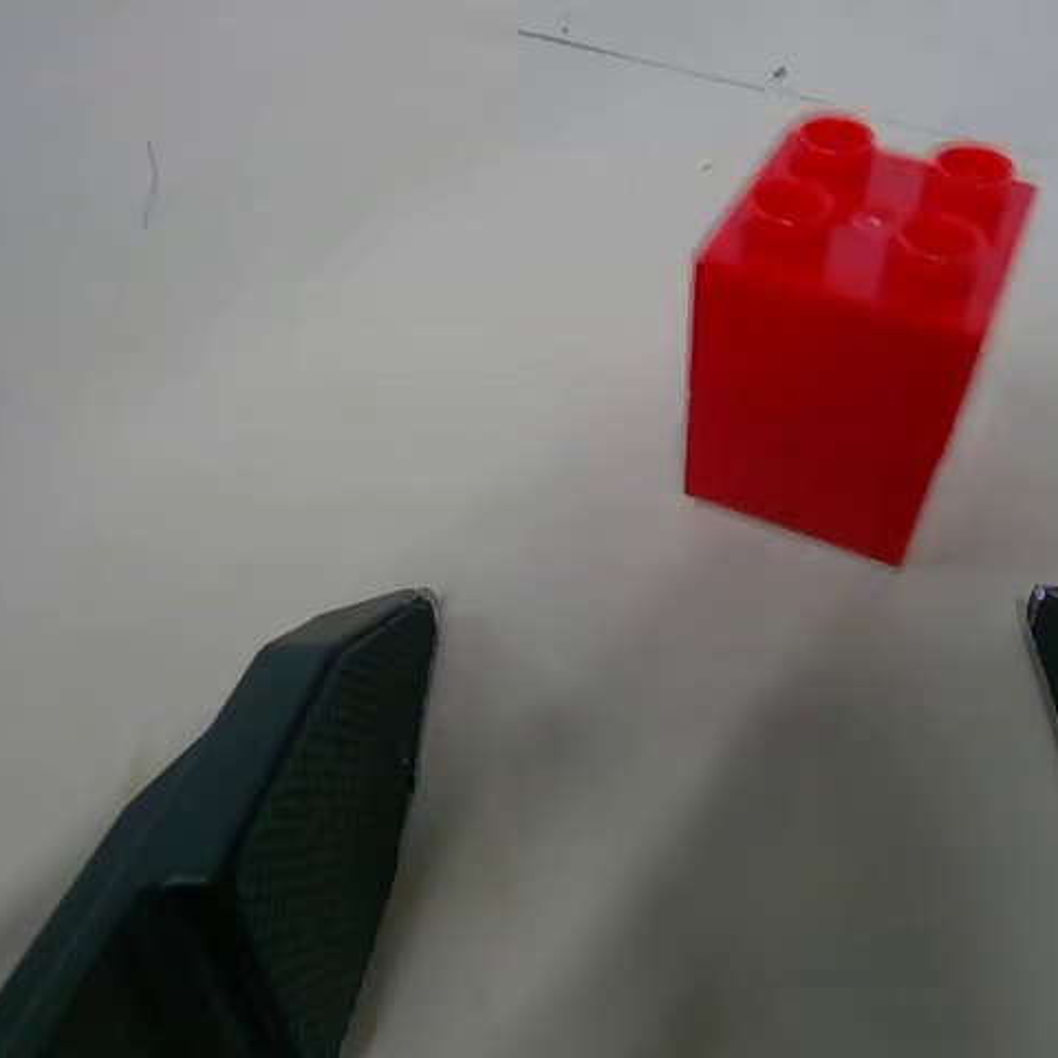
Check whether the width of the red cube seen at 851,274 is under 5.4cm. Yes or no?
Yes.
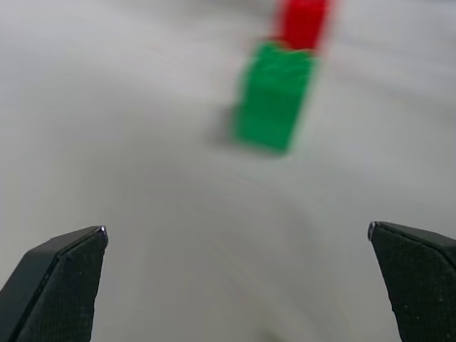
Check whether the width of the green cube seen at 276,81 is under 1cm. Yes or no?
No.
